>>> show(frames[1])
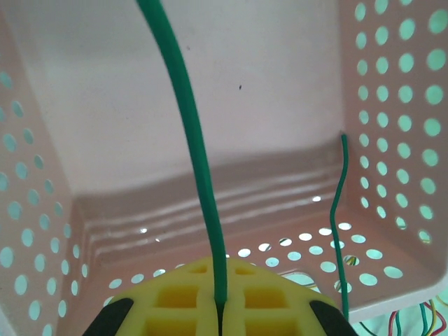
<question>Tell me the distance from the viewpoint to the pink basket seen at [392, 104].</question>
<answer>It's roughly 154 mm from the lens.</answer>
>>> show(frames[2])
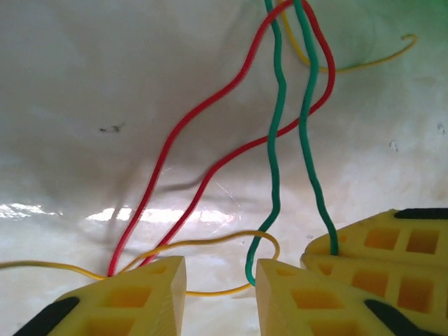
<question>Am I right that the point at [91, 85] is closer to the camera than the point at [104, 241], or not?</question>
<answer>yep</answer>
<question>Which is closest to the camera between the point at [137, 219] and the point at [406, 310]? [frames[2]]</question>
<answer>The point at [406, 310].</answer>
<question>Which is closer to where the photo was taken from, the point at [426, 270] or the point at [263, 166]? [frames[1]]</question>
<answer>the point at [426, 270]</answer>
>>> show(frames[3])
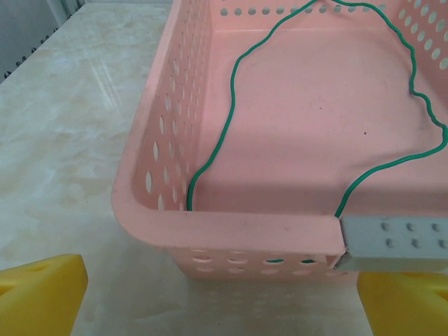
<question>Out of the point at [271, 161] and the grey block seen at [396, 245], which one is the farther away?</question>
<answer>I'd go with the point at [271, 161].</answer>
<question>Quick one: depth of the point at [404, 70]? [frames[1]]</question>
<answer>The depth is 142 mm.</answer>
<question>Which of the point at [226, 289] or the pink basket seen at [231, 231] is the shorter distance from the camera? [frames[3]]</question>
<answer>The pink basket seen at [231, 231].</answer>
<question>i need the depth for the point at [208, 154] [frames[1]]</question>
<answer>Roughly 184 mm from the viewpoint.</answer>
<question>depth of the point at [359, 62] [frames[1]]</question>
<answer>About 169 mm from the camera.</answer>
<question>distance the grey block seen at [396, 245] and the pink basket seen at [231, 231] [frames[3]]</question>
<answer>That's roughly 43 mm.</answer>
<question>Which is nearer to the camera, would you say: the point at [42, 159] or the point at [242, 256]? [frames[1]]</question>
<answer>The point at [42, 159] is nearer.</answer>
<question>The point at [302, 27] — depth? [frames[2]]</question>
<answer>The depth is 131 mm.</answer>
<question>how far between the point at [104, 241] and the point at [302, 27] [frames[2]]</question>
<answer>Just about 136 mm.</answer>
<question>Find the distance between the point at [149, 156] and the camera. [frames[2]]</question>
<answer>It's roughly 120 mm from the lens.</answer>
